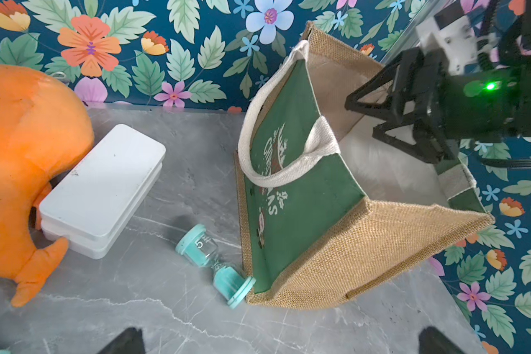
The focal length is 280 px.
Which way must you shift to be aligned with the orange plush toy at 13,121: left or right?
From what I can see, left.
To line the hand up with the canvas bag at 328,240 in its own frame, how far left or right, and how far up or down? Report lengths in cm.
You'd move 3.9 cm right and 7.4 cm down.
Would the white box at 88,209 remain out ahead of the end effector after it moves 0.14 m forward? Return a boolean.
true
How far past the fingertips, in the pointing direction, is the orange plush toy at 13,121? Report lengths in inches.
7.7 in or so.
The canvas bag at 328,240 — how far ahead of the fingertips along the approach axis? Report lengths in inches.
It's 5.7 in.
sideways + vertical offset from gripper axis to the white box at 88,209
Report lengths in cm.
Move 20.0 cm left and 6.4 cm down.
